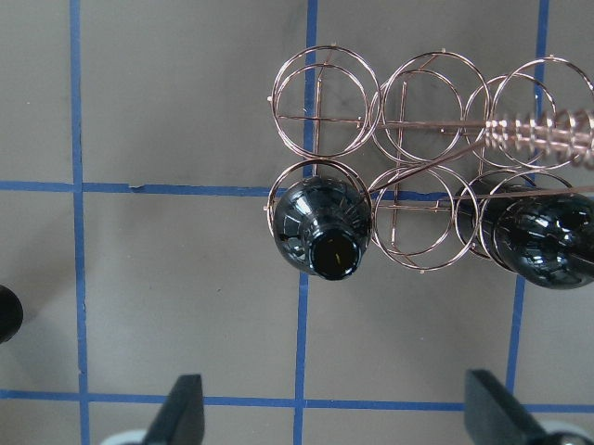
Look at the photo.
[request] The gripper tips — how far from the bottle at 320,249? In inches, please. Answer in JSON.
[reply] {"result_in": 2.6}
